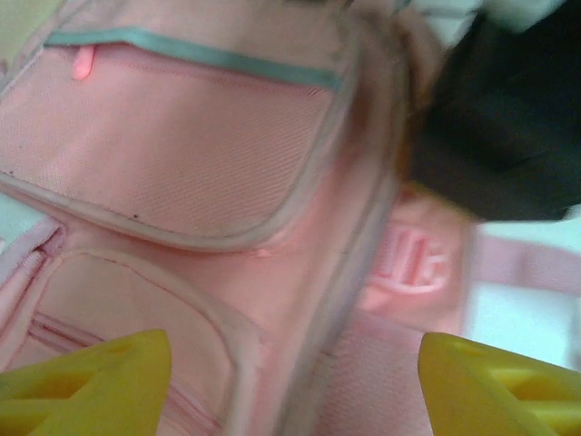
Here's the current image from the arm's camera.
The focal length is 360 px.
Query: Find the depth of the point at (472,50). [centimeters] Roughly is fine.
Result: 9 centimeters
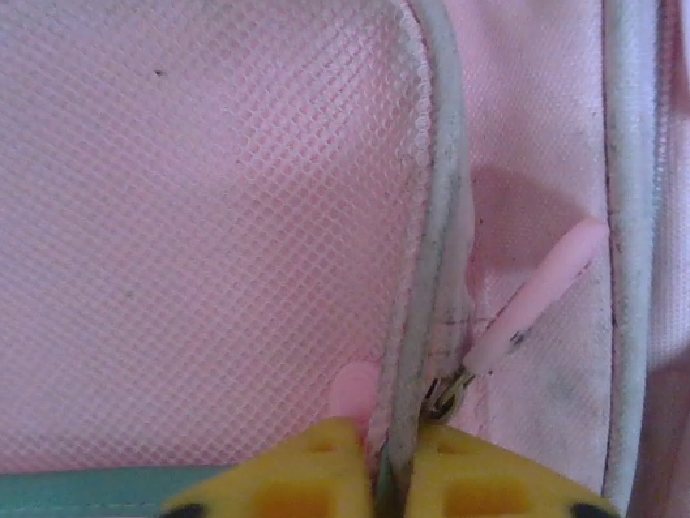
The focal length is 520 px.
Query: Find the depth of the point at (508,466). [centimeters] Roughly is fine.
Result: 7 centimeters
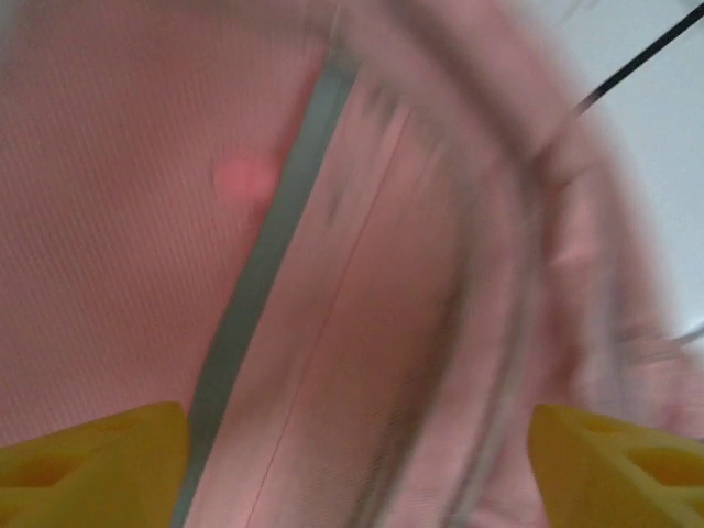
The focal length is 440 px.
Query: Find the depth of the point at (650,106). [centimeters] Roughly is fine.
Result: 16 centimeters
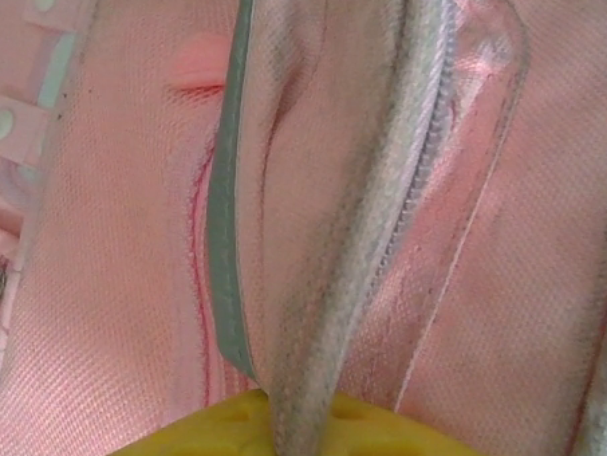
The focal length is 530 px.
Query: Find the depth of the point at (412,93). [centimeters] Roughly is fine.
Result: 8 centimeters
